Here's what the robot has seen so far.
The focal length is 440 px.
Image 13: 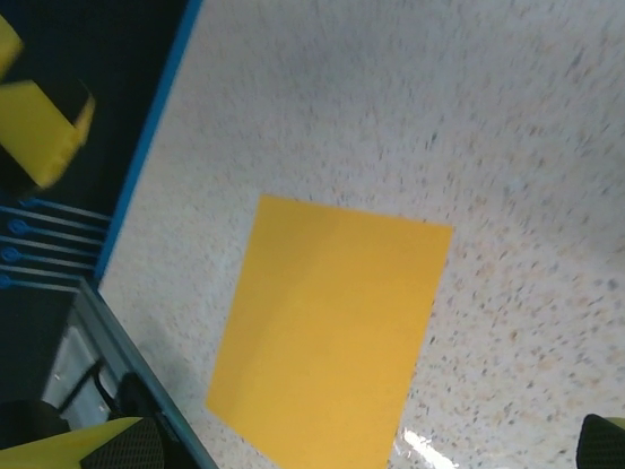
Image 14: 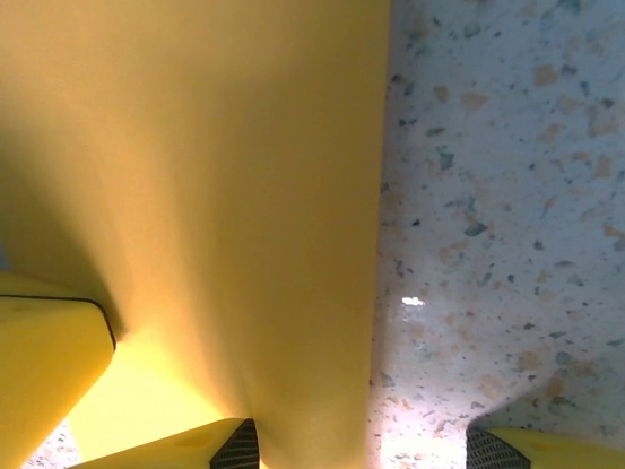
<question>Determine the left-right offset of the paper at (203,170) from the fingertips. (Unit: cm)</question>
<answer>2.8 centimetres to the left</answer>
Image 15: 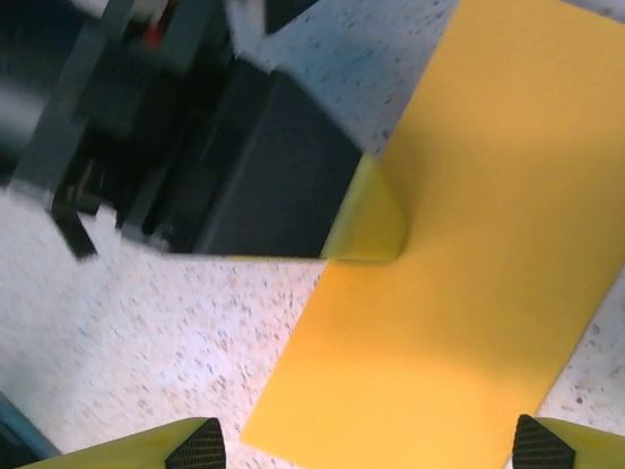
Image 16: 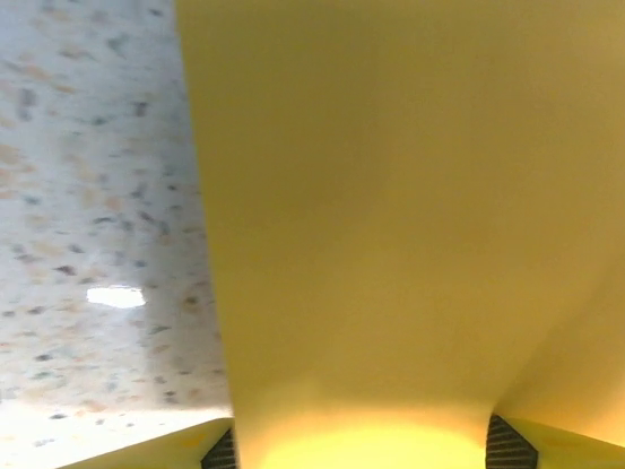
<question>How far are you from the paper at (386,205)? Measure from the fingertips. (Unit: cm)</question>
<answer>4.9 centimetres</answer>
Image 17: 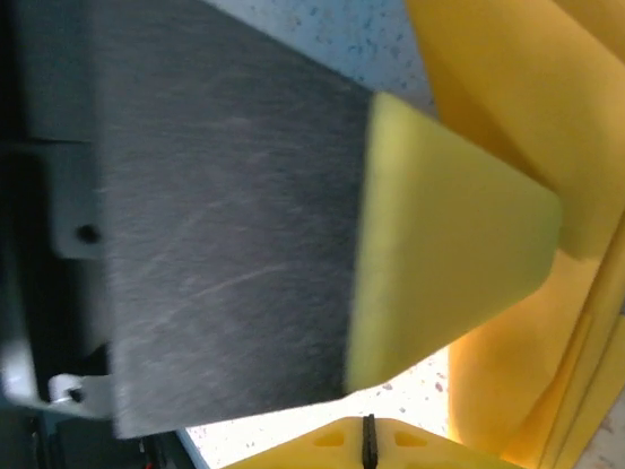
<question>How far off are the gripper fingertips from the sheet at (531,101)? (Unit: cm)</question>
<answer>7.5 centimetres</answer>
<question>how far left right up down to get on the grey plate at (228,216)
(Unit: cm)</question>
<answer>1.6 centimetres to the left / 5.6 centimetres up</answer>
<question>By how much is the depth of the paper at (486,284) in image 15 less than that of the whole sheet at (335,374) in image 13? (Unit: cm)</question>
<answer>11.9 centimetres</answer>
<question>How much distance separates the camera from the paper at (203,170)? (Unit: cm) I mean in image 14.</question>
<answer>7.5 centimetres</answer>
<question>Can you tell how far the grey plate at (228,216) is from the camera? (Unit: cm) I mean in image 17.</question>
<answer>4.9 centimetres</answer>
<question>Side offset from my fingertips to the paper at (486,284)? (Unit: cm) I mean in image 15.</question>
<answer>4.7 centimetres to the right</answer>
